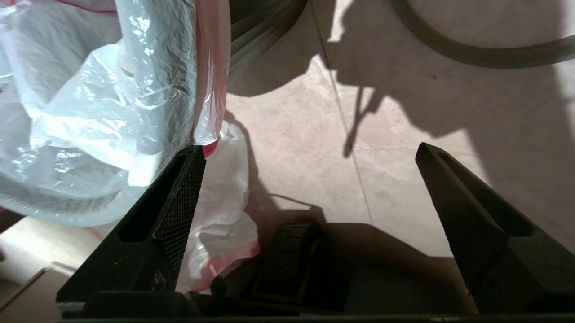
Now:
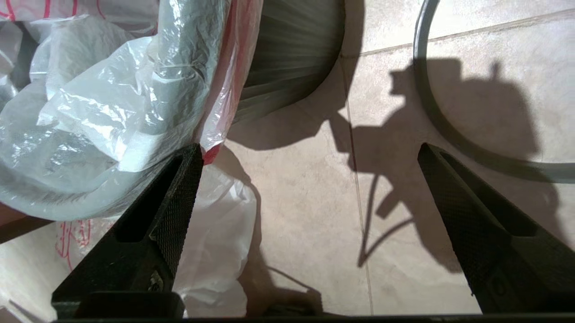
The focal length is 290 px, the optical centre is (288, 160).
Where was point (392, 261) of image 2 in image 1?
[382, 169]
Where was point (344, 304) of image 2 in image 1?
[344, 213]
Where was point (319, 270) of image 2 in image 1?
[316, 188]
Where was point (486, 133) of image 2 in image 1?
[462, 26]
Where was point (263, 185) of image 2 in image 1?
[248, 120]
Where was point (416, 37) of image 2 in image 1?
out of view
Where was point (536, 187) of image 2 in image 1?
[514, 74]
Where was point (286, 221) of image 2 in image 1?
[277, 150]
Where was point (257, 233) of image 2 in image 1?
[252, 165]
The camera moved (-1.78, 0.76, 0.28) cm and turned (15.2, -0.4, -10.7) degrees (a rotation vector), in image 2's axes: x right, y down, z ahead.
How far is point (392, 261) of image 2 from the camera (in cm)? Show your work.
Same point in image 1: (382, 169)
Lens distortion: small
Corrected for the turn = (382, 169) rotated by (-15.2, 0.4, 10.7) degrees = (378, 267)
Disparity in x = 378 − 392 = -14 px
Pixels from centre = 378 − 288 = 90 px
Depth = (focal length × move right − pixels from centre × move ahead) ÷ disparity = (290 × (-1.78) − 90 × 0.28) ÷ (-14) = (-516.2 − 25.2) ÷ (-14) = -541.4 ÷ (-14) = 38.7 cm
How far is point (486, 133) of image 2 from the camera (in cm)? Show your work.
Same point in image 1: (462, 26)
Lens distortion: small
Corrected for the turn = (462, 26) rotated by (-15.2, 0.4, 10.7) degrees = (467, 142)
Disparity in x = 467 − 486 = -19 px
Pixels from centre = 467 − 288 = 179 px
Depth = (focal length × move right − pixels from centre × move ahead) ÷ disparity = (290 × (-1.78) − 179 × 0.28) ÷ (-19) = (-516.2 − 50.12) ÷ (-19) = -566.32 ÷ (-19) = 29.8 cm
